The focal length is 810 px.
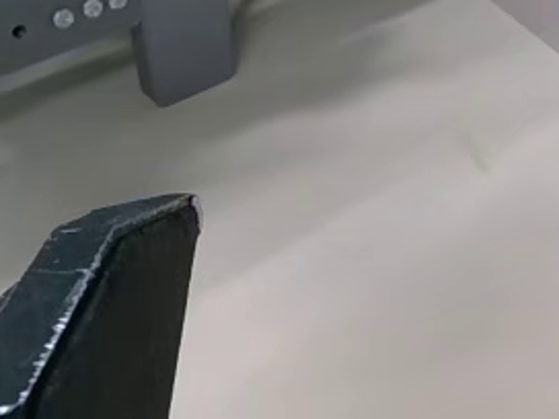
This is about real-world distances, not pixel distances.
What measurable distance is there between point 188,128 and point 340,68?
0.07 meters

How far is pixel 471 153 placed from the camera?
309mm

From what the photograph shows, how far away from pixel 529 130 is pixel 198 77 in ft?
0.44

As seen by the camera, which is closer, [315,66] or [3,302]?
[3,302]

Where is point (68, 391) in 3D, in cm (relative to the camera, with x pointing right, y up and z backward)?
(-1.6, -1.4, -6.6)

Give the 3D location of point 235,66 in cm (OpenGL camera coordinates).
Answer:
(-1.7, 6.0, -34.4)

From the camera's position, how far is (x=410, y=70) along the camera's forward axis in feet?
1.15

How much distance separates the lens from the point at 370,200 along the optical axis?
29.1 centimetres

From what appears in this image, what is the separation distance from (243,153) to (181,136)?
0.03 meters

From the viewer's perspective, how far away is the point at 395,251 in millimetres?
272

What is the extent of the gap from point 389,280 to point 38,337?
20.3 centimetres

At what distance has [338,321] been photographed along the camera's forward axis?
0.25m

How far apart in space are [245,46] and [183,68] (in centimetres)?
4.6

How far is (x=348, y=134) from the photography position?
318 millimetres

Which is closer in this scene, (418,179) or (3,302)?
(3,302)

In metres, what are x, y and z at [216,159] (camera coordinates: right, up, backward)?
(-0.022, 0.019, -0.309)

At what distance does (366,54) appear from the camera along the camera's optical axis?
14.05 inches

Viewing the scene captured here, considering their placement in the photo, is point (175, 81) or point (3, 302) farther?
point (175, 81)

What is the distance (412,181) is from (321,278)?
0.06 metres

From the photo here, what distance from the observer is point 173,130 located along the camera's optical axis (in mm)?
321

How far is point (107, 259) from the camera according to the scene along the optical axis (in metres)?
0.08
